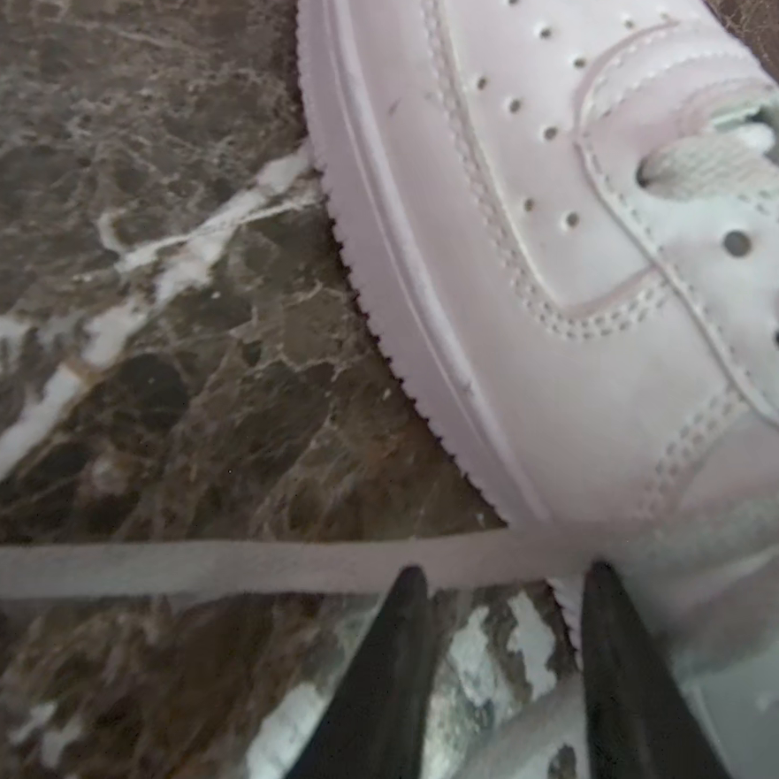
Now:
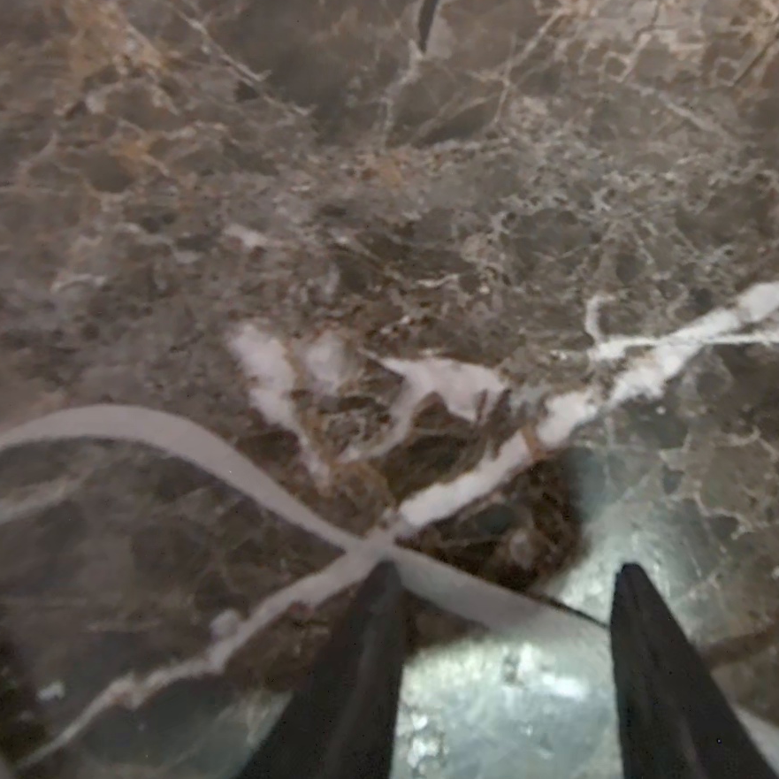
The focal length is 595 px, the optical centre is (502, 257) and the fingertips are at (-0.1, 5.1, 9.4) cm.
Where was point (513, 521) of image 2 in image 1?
[88, 454]
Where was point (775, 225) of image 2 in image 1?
[266, 111]
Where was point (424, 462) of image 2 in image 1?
out of view
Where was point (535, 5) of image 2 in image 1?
out of view
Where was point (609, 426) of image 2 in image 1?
[165, 326]
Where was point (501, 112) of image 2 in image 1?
out of view
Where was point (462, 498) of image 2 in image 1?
[15, 453]
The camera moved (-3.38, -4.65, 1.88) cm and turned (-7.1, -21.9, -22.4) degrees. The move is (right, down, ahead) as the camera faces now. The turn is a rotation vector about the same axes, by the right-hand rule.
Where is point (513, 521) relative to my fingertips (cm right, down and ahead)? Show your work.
In image 1: (88, 454)
Lens distortion: small
With the camera's turn undone = (88, 454) rotated by (7.1, 21.9, 22.4) degrees = (344, 250)
Disparity in y = 250 - 521 = -271 px
Pixels from centre = 250 - 257 = -7 px
Depth = (focal length · move down - pixels from centre · move ahead) / disparity = (595 · (-4.65) - (-7) · 1.88) / (-271) = (-2766.75 - (-13.16)) / (-271) = -2753.59 / (-271) = 10.2 cm
Right of the camera ≈ 0.2 cm
Down from the camera ≈ 4.2 cm
From the fingertips = (right, down, depth) - fingertips = (0.2, 4.2, 10.2) - (-0.1, 5.1, 9.4) = (0.3, -0.9, 0.8) cm
Between the fingers? maybe
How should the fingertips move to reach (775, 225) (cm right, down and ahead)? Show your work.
In image 1: (266, 111)
Lens distortion: small
With the camera's turn undone = (266, 111) rotated by (7.1, 21.9, 22.4) degrees = (580, 6)
Disparity in y = 6 - 225 = -219 px
Pixels from centre = 6 - 257 = -251 px
Depth = (focal length · move down - pixels from centre · move ahead) / disparity = (595 · (-4.65) - (-251) · 1.88) / (-219) = (-2766.75 - (-471.88)) / (-219) = -2294.87 / (-219) = 10.5 cm
Right of the camera = (x - centre x) · depth / focal length = (775 - 502) · 10.5 / 595 = 4.8 cm
Down from the camera = (y - centre y) · depth / focal length = (225 - 257) · 10.5 / 595 = -0.6 cm
From the fingertips = (right, down, depth) - fingertips = (4.8, -0.6, 10.5) - (-0.1, 5.1, 9.4) = (4.9, -5.7, 1.1) cm
Between the fingers? no
